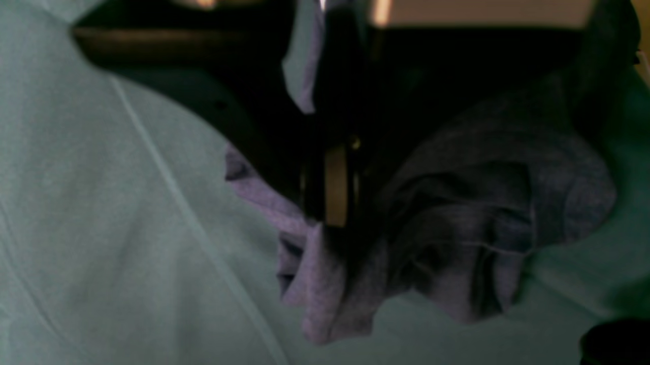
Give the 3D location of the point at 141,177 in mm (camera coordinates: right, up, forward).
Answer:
(-128, 3, 190)

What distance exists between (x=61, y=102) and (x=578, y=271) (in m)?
0.425

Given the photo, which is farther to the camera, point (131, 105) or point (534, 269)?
point (534, 269)

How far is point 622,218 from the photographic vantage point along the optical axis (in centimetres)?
23.1

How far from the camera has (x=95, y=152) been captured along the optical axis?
0.603ft

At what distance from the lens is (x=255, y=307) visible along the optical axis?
0.746 ft

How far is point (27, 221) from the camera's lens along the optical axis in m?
0.193

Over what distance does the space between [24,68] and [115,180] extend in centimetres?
8.8

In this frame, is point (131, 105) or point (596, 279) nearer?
point (131, 105)

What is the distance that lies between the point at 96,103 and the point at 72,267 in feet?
0.416

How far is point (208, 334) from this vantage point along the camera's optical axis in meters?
0.231

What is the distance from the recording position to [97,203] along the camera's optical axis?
0.635 ft

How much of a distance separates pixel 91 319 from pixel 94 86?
0.602ft

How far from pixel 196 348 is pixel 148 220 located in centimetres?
12.1

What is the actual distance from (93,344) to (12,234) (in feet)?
0.359

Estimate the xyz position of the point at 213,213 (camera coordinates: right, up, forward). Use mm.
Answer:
(-84, -23, 201)

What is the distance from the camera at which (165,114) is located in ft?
0.592

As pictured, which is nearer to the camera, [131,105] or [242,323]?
[131,105]

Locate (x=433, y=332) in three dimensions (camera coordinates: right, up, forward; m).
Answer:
(0.099, -0.137, 0.249)

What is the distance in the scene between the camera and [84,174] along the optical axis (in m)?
0.187

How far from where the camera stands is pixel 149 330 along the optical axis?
22.6cm
